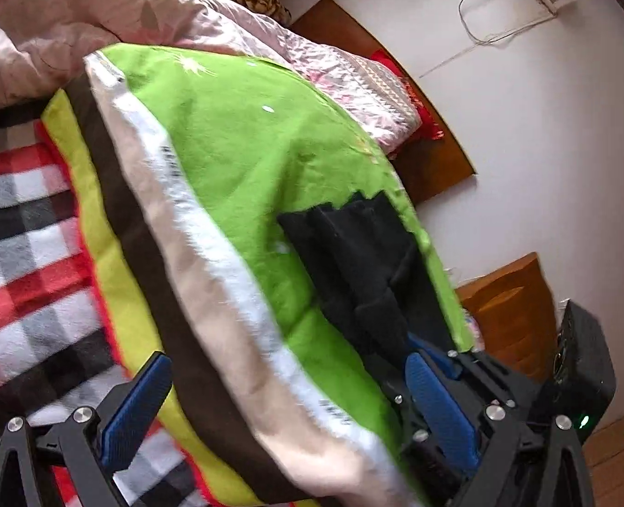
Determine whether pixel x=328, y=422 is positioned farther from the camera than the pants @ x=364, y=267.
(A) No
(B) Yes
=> A
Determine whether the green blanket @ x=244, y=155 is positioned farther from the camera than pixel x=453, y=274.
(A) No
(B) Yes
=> A
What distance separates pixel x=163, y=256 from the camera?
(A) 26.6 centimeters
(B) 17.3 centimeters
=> B
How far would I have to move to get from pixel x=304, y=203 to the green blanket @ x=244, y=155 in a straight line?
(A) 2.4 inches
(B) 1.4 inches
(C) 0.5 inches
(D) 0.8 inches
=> A
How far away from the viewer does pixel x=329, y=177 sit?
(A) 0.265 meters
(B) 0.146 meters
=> A
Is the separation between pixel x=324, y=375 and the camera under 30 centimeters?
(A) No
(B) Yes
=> B
